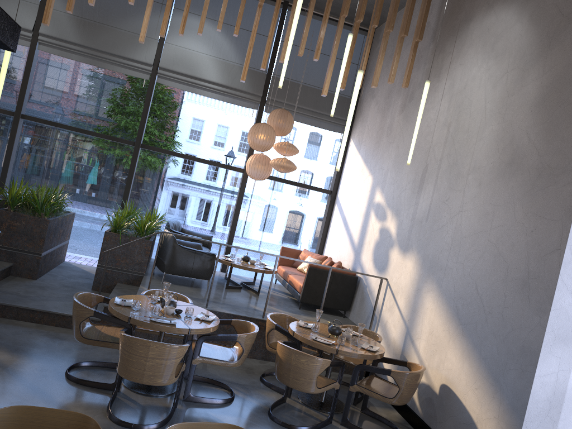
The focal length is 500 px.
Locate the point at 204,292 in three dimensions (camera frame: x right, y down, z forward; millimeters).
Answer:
(-1201, 1151, 7317)

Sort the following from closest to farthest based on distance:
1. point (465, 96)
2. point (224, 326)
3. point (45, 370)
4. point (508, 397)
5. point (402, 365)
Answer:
point (508, 397)
point (45, 370)
point (402, 365)
point (465, 96)
point (224, 326)

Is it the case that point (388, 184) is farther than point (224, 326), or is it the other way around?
point (388, 184)

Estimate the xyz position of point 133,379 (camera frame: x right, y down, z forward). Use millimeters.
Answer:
(-1232, 1327, 3996)

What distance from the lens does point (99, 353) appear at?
546 cm

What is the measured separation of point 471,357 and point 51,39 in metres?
8.36

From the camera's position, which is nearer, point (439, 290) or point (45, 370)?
point (45, 370)

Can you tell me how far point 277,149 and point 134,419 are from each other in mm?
5430

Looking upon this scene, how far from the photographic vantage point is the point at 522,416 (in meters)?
3.99

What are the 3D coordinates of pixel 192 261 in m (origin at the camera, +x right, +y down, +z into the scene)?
(-1.38, 0.69, 7.31)

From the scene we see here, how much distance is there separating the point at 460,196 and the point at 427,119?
5.39 ft

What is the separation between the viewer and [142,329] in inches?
207

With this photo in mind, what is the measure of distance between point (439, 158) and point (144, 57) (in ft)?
18.7

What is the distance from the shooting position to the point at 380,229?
24.6 feet

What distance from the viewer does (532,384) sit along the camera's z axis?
3.97m

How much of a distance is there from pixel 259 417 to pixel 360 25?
7848 mm

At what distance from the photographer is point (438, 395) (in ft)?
16.9

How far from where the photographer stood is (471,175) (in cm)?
546

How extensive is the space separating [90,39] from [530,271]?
26.4ft

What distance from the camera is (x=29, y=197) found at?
7045 millimetres

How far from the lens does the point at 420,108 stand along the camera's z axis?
5.83 metres

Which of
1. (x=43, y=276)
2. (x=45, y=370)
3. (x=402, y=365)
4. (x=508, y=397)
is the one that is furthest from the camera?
(x=43, y=276)

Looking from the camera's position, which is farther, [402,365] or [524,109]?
[402,365]
